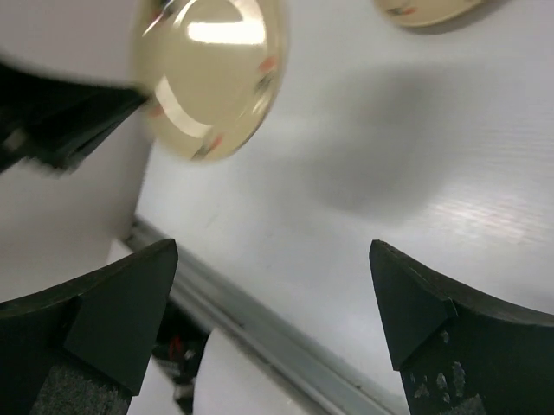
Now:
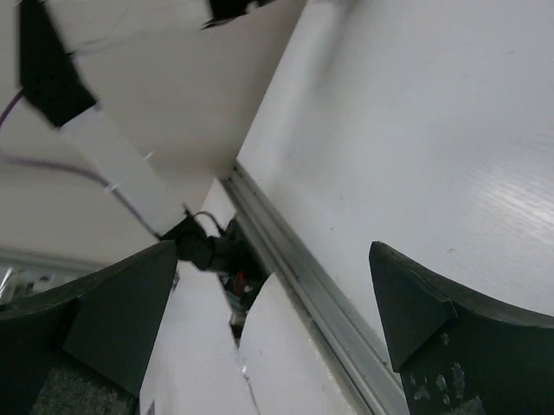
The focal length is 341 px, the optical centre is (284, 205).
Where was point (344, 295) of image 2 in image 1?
[299, 330]
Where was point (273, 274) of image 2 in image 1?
[215, 329]
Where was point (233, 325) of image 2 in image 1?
[179, 399]
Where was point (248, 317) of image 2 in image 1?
[197, 384]
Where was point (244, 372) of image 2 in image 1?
out of view
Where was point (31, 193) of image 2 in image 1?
out of view
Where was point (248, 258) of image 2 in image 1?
[179, 320]
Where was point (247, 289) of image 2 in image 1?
[187, 355]
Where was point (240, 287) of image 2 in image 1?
[178, 354]
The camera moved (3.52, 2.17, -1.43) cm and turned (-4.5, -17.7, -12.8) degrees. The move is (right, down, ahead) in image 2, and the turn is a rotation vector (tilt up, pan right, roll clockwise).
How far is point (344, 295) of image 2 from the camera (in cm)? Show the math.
In image 1: (299, 330)
Lens distortion: small
Corrected for the turn = (299, 330) rotated by (4.5, 17.7, 12.8) degrees = (380, 318)
Parallax in x = 380 - 344 = 36 px
Pixels from centre = 380 - 284 = 96 px
Depth = (focal length · move right - pixels from centre · move ahead) / parallax = (341 · 3.52 - 96 · (-1.43)) / 36 = (1200.32 - (-137.28)) / 36 = 1337.6 / 36 = 37.2 cm
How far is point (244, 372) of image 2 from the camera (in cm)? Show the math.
In image 1: out of view, so can't triangulate
Depth by eye ≈ 50.3 cm
